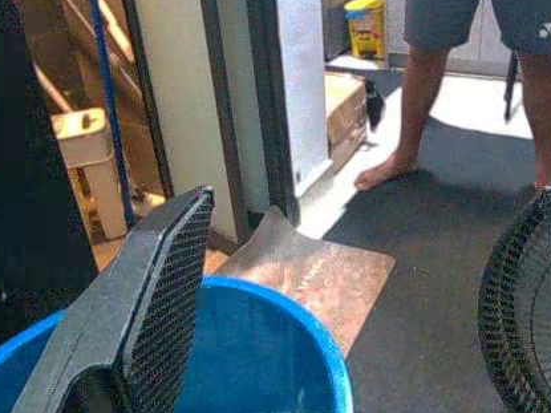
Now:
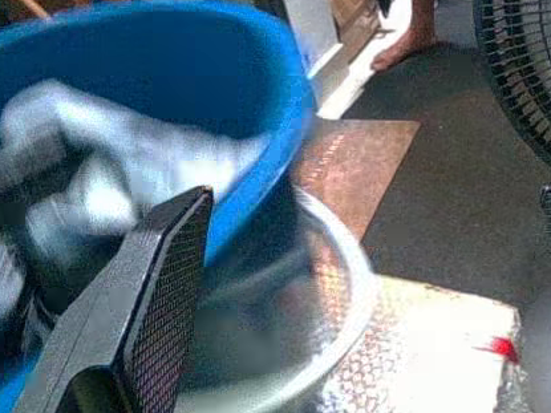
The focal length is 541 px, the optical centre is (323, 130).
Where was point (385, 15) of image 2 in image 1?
[373, 129]
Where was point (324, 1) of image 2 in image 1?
[322, 122]
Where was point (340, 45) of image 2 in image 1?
[330, 162]
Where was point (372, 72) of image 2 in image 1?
[355, 190]
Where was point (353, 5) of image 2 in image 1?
[347, 123]
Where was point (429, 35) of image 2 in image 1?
[412, 162]
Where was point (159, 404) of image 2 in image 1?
on the gripper
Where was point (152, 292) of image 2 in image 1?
on the gripper
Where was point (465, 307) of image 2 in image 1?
out of view
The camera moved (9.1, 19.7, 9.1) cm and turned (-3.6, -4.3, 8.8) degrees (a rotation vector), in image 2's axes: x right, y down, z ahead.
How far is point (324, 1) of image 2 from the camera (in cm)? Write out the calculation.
In image 1: (322, 122)
Lens distortion: small
Corrected for the turn = (322, 122) rotated by (3.6, 4.3, -8.8) degrees = (359, 85)
Parallax in y = 85 − 1 = 84 px
Pixels from centre = 85 − 130 = -45 px
Depth = (focal length × move down − pixels from centre × move ahead) / parallax = (541 × 19.7 − (-45) × 9.1) / 84 = (10657.7 − (-409.5)) / 84 = 11067.2 / 84 = 131.8 cm
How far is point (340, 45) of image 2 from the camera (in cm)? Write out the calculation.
In image 1: (330, 162)
Lens distortion: small
Corrected for the turn = (330, 162) rotated by (3.6, 4.3, -8.8) degrees = (373, 124)
Parallax in y = 124 − 45 = 79 px
Pixels from centre = 124 − 130 = -6 px
Depth = (focal length × move down − pixels from centre × move ahead) / parallax = (541 × 19.7 − (-6) × 9.1) / 79 = (10657.7 − (-54.6)) / 79 = 10712.3 / 79 = 135.6 cm
